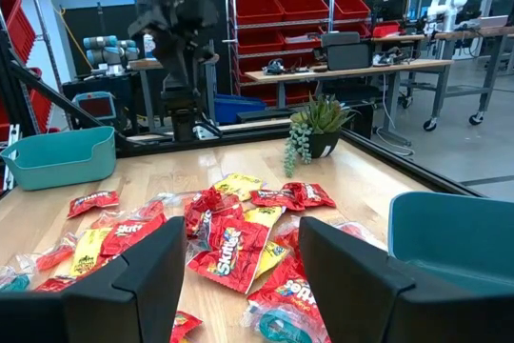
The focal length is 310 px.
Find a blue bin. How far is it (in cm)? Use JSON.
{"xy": [49, 170], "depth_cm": 58.1}
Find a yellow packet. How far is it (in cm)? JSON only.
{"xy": [91, 239], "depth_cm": 38.9}
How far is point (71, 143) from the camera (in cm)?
66.2
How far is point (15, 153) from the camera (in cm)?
61.2
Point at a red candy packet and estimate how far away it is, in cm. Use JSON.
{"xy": [102, 199], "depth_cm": 50.9}
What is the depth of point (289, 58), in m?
2.896
